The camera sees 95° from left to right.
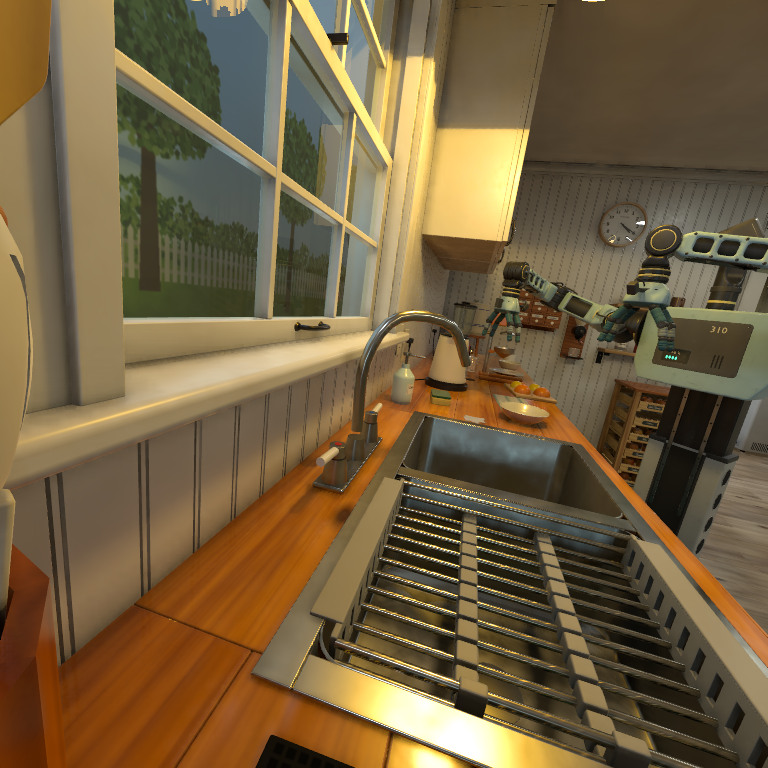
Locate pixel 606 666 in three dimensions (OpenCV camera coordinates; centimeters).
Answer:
(24.4, 31.0, 38.6)

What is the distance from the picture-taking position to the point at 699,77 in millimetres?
1560

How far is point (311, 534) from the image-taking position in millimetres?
464

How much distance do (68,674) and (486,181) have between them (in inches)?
60.76

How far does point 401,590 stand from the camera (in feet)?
2.069

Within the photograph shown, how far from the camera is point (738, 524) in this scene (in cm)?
259.7

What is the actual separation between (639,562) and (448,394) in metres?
0.750

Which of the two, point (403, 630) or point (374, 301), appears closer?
point (403, 630)

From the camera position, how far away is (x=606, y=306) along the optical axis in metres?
1.221

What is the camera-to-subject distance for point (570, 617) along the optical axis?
42.6cm

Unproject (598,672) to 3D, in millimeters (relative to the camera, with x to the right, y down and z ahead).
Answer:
(322, 434, 529)

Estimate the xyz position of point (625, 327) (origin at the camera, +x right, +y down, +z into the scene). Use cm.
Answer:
(79.0, -18.5, 115.1)

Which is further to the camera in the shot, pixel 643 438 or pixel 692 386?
pixel 643 438

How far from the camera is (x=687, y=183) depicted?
2.419m

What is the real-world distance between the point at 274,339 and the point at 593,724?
0.594 metres

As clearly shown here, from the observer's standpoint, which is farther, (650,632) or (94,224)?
(650,632)

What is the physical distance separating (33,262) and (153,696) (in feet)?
1.016

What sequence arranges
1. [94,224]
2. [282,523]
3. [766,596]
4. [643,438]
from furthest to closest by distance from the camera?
[643,438], [766,596], [282,523], [94,224]

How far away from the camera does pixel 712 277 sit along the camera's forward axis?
248.2 centimetres

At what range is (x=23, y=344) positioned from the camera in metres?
0.084

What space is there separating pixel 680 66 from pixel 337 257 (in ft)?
6.203

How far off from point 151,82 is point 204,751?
53.2cm

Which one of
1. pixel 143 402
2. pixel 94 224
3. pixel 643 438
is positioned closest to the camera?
pixel 94 224
